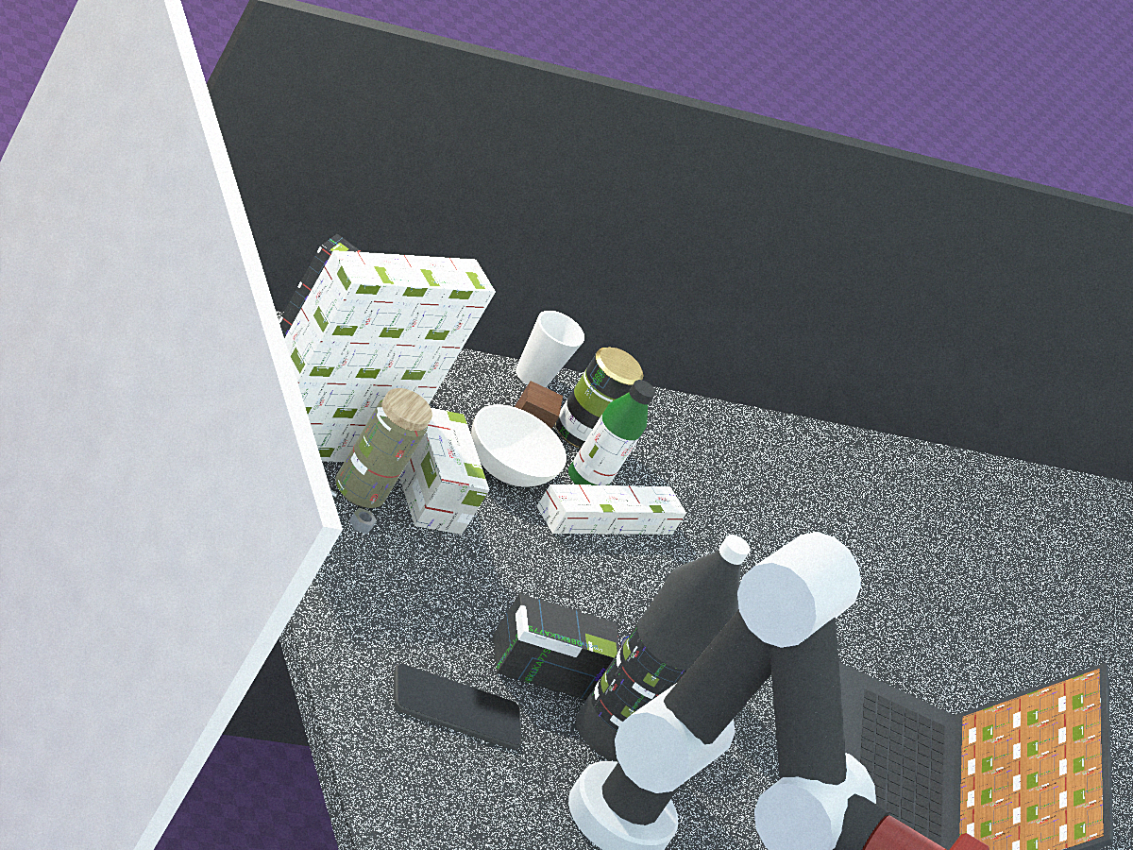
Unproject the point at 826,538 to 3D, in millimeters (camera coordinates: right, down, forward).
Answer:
(275, 120, 3941)

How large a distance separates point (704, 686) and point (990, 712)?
2.222ft

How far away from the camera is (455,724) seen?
4128 millimetres

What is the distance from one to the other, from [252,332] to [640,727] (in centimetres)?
69.8

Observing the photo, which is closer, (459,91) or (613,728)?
(613,728)

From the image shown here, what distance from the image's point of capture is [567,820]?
13.480 feet

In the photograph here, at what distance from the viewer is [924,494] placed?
4.95 m

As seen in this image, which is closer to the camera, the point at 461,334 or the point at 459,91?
the point at 461,334

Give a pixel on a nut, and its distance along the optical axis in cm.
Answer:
(363, 520), 431.5 cm

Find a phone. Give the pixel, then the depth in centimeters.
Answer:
(457, 706), 415.2 centimeters

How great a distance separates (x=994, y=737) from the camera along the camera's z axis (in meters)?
4.50

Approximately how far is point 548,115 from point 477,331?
368 mm

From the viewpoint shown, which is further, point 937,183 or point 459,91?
point 937,183

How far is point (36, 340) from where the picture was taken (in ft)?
13.51

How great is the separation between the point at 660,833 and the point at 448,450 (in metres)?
0.56

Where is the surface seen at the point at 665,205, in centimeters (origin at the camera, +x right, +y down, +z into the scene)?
(13.0, -28.8, 488.8)

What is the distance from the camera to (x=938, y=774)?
446.9 centimetres

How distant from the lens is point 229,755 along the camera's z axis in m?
5.36

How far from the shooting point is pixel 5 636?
4051mm
